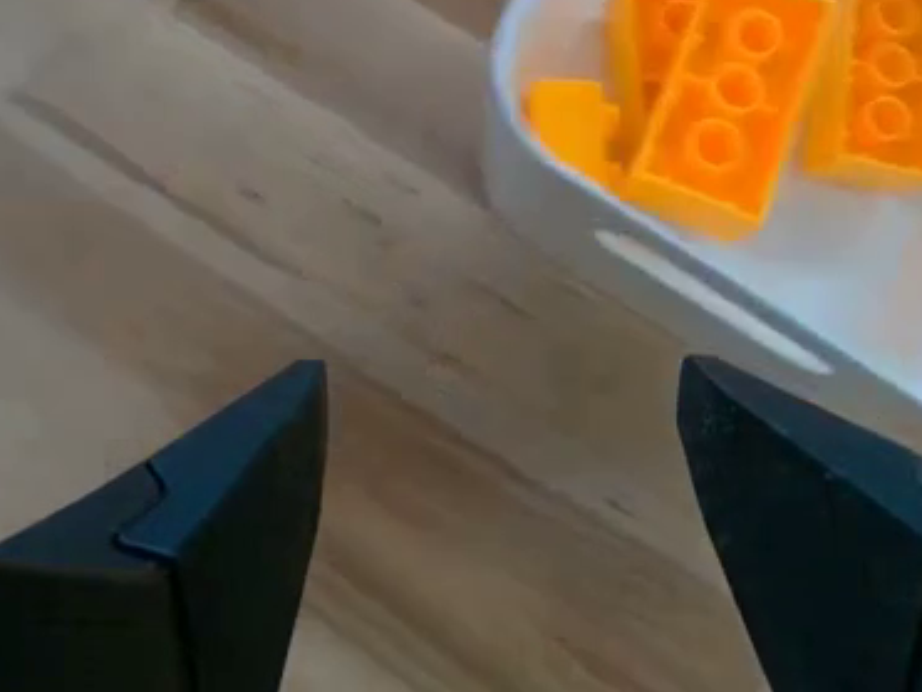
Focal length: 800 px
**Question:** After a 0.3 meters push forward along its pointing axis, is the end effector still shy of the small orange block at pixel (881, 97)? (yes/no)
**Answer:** no

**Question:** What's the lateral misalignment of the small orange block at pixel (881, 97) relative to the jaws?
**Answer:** Roughly 12 centimeters to the right.

